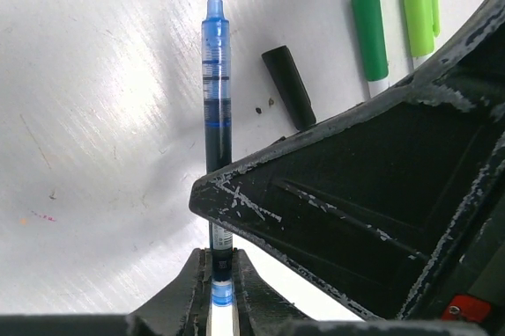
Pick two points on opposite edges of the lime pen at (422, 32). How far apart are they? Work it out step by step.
True span ≈ 1.5 cm
Opposite edges: (408, 34), (438, 31)
Span in pixels = √((438 - 408)² + (34 - 31)²) = 30 px
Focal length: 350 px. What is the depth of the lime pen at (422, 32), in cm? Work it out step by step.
Depth = focal length × true span / span in pixels = 350 × 1.5 / 30 = 17.5 cm
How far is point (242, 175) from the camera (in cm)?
11.2
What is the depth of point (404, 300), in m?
0.090
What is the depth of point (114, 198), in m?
0.158
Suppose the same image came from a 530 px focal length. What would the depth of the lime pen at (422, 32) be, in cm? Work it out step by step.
Depth = focal length × true span / span in pixels = 530 × 1.5 / 30 = 26.5 cm
